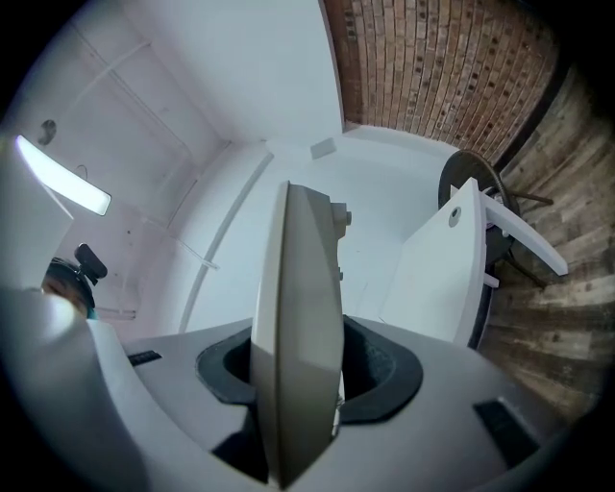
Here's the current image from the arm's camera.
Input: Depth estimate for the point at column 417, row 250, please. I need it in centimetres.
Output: approximately 60.0 centimetres
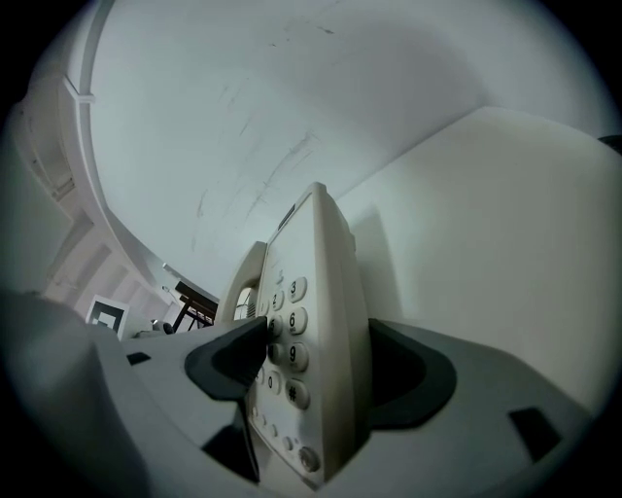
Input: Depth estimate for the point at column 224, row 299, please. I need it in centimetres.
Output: approximately 14.0 centimetres
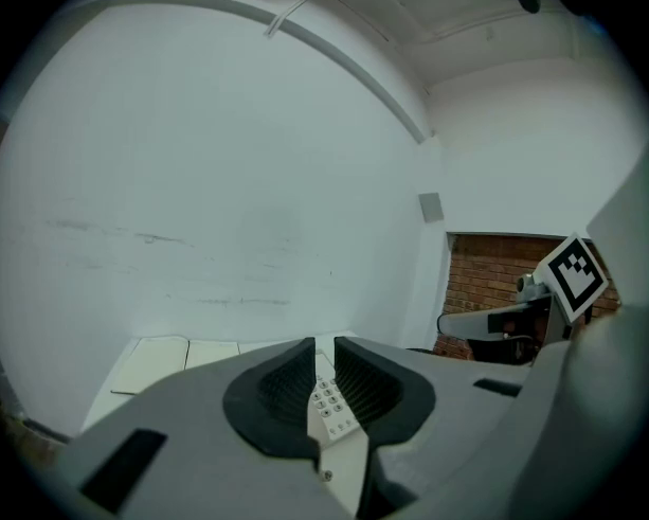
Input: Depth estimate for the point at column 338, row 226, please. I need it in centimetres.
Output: approximately 63.9 centimetres
